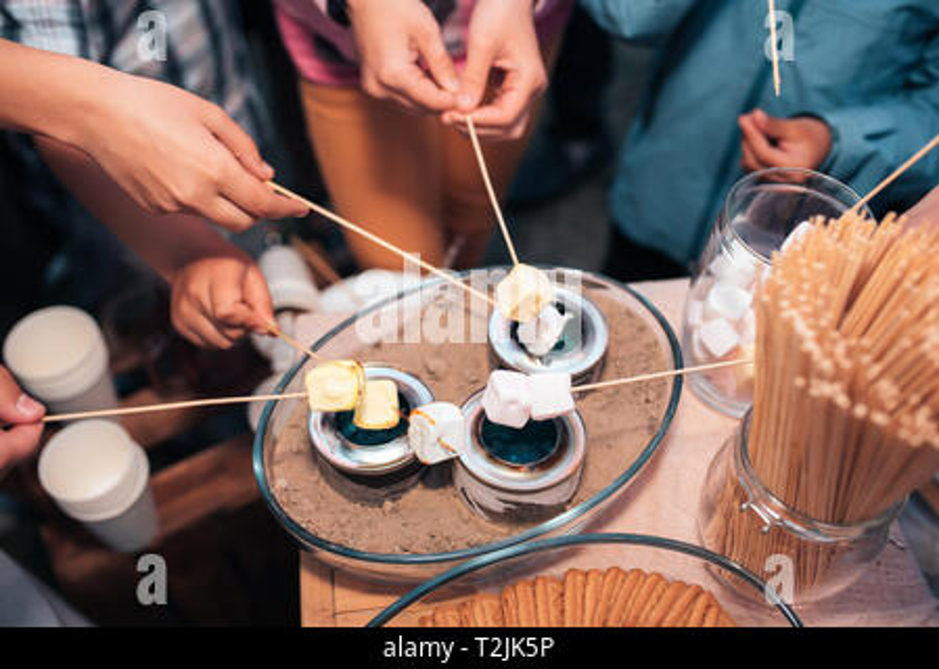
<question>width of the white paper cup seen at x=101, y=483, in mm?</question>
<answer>75 millimeters</answer>
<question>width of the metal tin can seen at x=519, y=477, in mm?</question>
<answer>78 millimeters</answer>
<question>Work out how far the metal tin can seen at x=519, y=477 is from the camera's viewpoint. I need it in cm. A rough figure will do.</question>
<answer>60 centimeters</answer>
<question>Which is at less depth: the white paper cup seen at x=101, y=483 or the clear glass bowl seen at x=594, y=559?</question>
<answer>the clear glass bowl</answer>
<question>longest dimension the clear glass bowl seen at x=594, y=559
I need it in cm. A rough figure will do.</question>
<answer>23 centimeters</answer>
